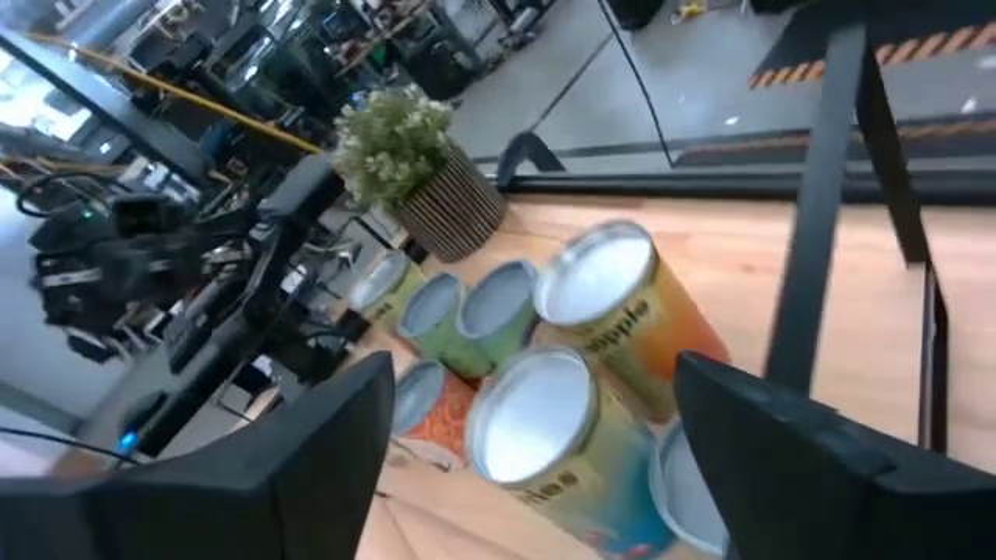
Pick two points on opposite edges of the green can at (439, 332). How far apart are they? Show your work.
Actual span ≈ 7.7 cm
Opposite edges: (421, 287), (457, 374)
Span in pixels = √((457 − 421)² + (374 − 287)²) = 94 px
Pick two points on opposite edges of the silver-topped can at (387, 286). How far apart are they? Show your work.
Actual span ≈ 6.5 cm
Opposite edges: (366, 320), (407, 257)
Span in pixels = √((407 − 366)² + (320 − 257)²) = 75 px
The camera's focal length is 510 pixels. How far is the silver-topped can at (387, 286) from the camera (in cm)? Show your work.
Distance from the camera = focal length × actual span ÷ span in pixels = 510 × 6.5 ÷ 75 = 44.2 cm
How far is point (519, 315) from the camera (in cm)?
30.8
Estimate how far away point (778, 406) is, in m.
0.077
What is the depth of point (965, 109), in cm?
138.8
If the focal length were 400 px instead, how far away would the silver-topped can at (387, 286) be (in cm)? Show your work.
Distance from the camera = focal length × actual span ÷ span in pixels = 400 × 6.5 ÷ 75 = 34.7 cm
